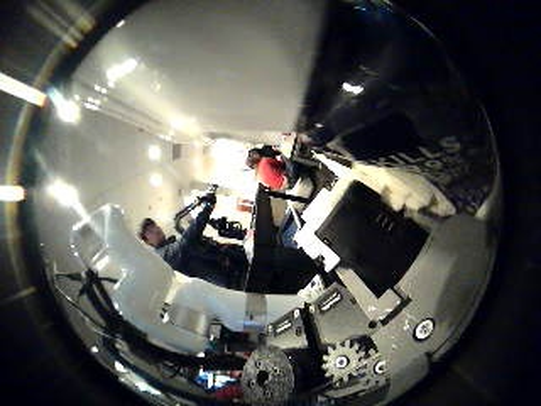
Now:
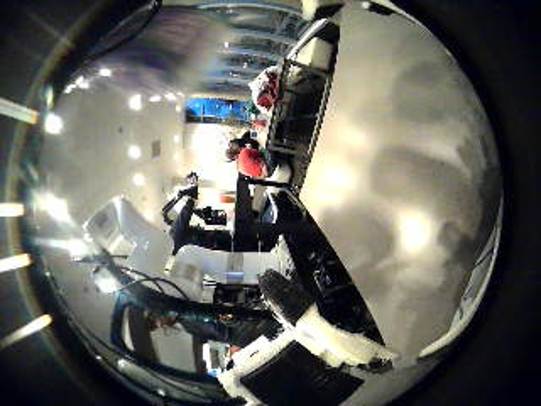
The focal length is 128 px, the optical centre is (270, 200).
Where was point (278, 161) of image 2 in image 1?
[300, 174]
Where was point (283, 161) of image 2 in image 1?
[305, 174]
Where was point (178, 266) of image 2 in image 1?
[177, 310]
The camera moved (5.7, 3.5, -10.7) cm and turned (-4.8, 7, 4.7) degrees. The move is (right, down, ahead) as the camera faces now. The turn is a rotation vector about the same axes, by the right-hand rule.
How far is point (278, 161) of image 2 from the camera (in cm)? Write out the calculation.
In image 1: (300, 174)
Lens distortion: small
Without the rotation = (300, 174) rotated by (4.8, -7, -4.7) degrees = (282, 161)
Disparity in x = 282 − 278 = 4 px, too small to triangulate
Depth by eye ≈ 204.0 cm
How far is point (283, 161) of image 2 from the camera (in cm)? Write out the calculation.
In image 1: (305, 174)
Lens distortion: small
Without the rotation = (305, 174) rotated by (4.8, -7, -4.7) degrees = (287, 161)
Disparity in x = 287 − 283 = 4 px, too small to triangulate
Depth by eye ≈ 205.7 cm
